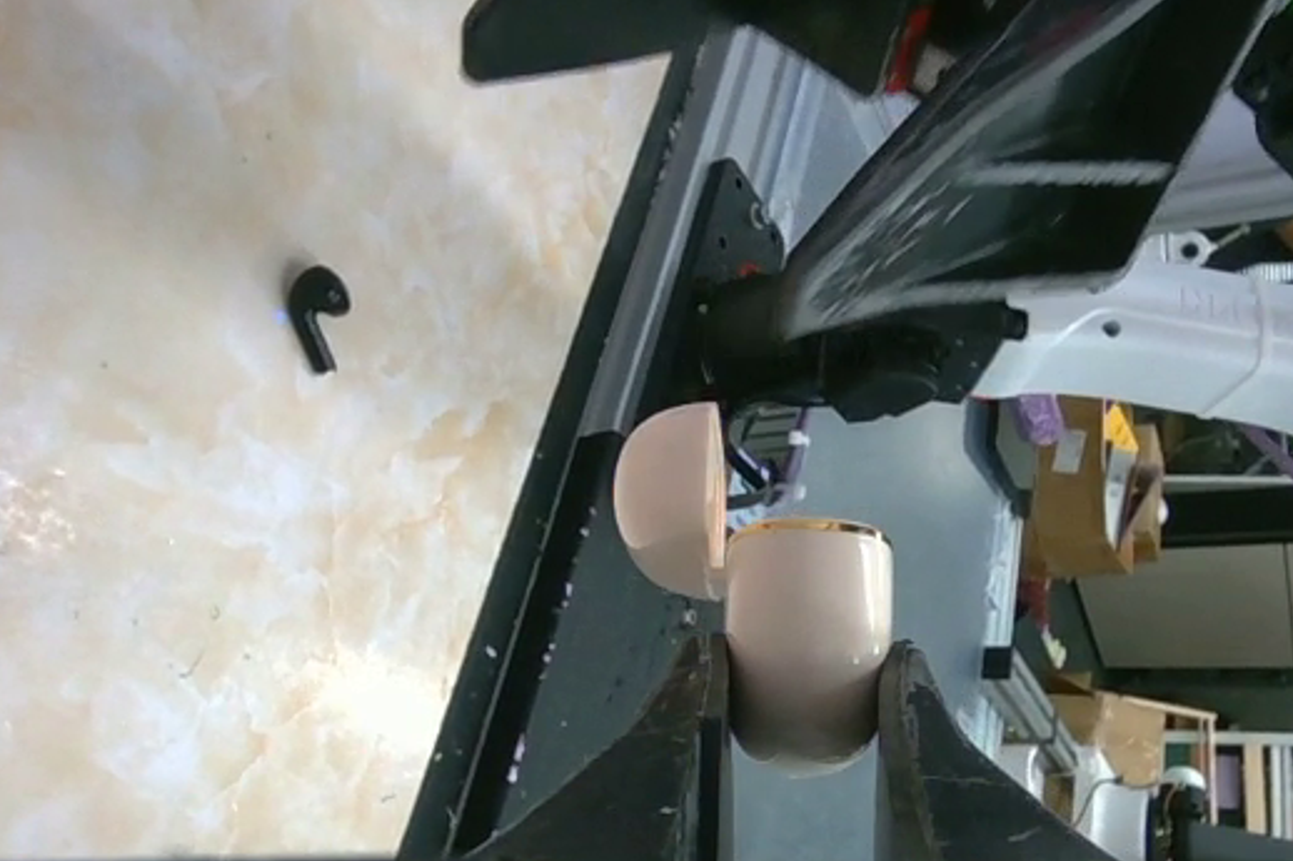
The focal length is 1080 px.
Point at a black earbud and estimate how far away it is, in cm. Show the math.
Location: (320, 295)
Edges: (318, 265), (318, 373)
Apparent span = 373 - 265 = 108 px
Real span ≈ 3.2 cm
Distance from the camera = focal length * real span / apparent span = 1080 * 3.2 / 108 = 32.0 cm
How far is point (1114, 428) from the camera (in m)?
3.289
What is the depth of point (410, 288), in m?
0.363
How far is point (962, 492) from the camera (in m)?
0.883
